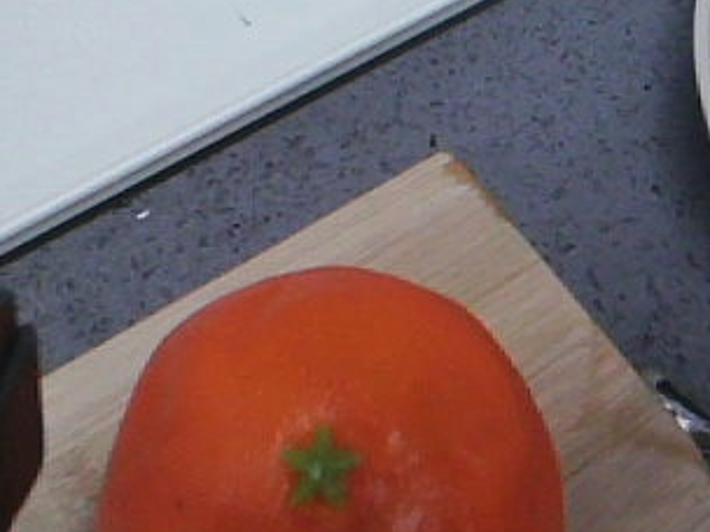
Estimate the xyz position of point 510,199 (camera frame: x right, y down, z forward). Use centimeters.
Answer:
(3.5, -1.5, 25.9)

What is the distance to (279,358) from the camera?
0.562ft

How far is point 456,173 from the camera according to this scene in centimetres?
24.4

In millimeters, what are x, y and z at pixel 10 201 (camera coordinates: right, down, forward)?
(-77, -15, 263)

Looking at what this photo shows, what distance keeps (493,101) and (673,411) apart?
0.088 meters

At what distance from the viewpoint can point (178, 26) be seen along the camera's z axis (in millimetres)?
286

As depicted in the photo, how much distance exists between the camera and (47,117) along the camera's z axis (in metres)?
0.274

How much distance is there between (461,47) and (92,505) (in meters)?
0.136

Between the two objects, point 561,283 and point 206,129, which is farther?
point 206,129

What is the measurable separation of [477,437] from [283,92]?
0.121m

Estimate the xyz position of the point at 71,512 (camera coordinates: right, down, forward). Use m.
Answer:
(-0.051, 0.044, 0.222)

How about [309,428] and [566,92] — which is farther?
[566,92]

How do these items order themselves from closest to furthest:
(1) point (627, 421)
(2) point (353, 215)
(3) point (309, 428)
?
(3) point (309, 428), (1) point (627, 421), (2) point (353, 215)

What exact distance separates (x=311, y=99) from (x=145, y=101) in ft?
0.130

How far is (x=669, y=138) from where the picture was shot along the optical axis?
264 millimetres

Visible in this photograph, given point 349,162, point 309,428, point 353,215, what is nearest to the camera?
point 309,428

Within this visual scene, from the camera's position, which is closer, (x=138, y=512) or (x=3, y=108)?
(x=138, y=512)

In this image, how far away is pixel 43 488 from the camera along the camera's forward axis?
22.4 cm

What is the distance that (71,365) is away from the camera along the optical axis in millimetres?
234

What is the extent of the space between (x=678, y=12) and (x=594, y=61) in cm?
2.8

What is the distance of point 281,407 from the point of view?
6.57 inches

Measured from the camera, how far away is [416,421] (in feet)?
0.542

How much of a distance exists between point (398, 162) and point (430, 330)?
0.098 metres
